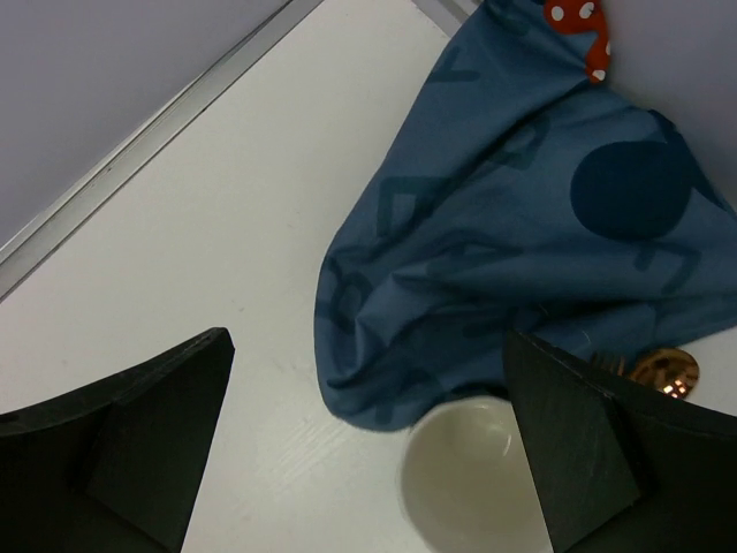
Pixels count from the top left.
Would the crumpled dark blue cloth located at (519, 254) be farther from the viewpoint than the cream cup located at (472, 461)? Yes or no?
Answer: Yes
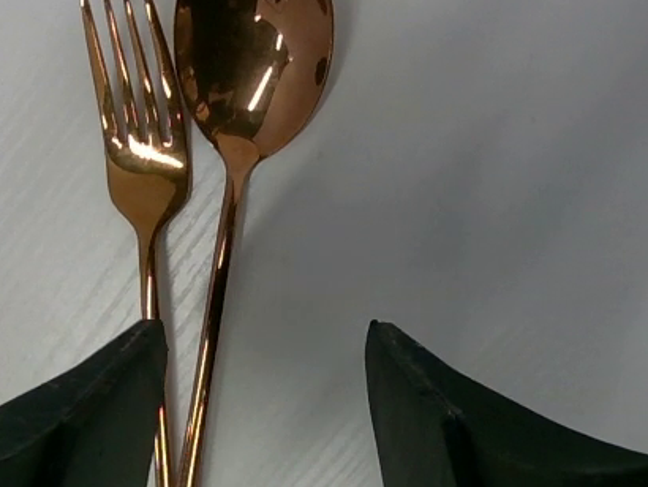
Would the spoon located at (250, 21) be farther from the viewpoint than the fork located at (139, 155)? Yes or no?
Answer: No
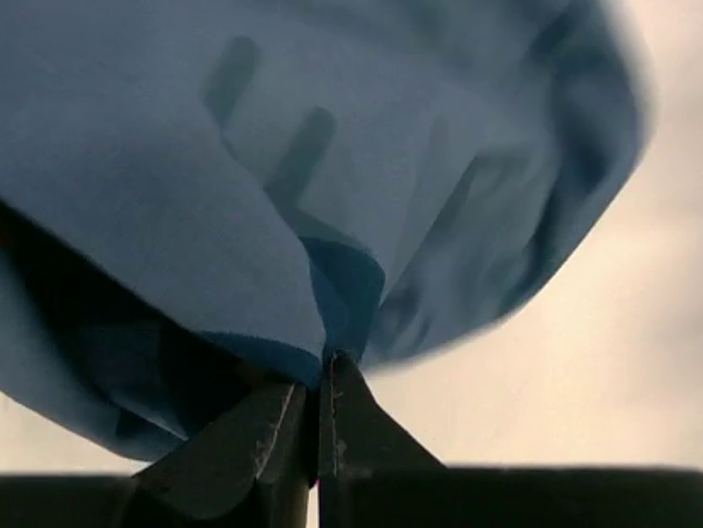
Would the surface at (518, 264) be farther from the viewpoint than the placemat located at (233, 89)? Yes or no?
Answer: Yes
